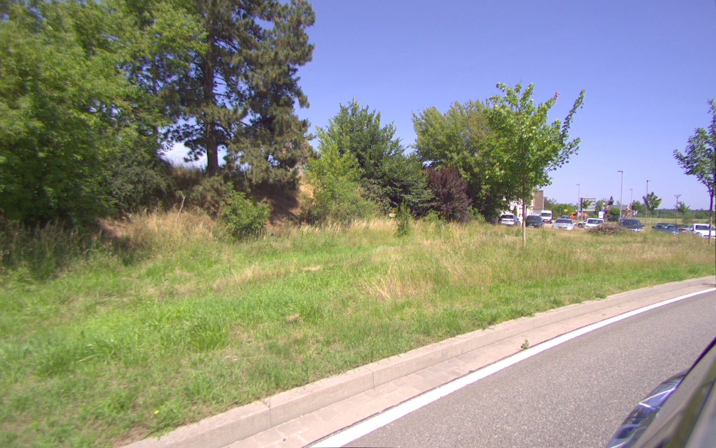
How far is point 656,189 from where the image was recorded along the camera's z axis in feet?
195

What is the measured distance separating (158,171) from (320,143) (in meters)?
13.2

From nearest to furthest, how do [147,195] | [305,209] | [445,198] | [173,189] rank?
[147,195], [173,189], [305,209], [445,198]

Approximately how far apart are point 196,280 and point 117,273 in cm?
230

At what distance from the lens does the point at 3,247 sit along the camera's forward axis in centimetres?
727

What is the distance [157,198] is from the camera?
41.9ft

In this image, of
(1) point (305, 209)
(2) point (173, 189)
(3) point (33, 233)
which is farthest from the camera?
(1) point (305, 209)

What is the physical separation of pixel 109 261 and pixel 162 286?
100 inches

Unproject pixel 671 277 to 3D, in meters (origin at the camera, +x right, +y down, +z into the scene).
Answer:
(7.72, 1.35, 8.97)

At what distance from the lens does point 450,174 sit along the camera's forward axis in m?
27.7

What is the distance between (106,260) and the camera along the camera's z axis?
8079 millimetres

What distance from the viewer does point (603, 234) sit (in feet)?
82.4

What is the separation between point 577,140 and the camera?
1140 centimetres

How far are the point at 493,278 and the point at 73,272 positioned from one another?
881cm

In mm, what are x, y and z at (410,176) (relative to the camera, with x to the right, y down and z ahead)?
(3785, -2728, 24328)

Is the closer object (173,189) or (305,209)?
(173,189)

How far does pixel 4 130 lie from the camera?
235 inches

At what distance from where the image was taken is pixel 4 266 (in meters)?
6.80

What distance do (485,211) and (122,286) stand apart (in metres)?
39.6

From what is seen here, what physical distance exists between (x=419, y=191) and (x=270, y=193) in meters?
10.8

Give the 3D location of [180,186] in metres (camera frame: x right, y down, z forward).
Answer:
(-6.56, -1.21, 14.07)

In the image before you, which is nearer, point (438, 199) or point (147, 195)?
point (147, 195)
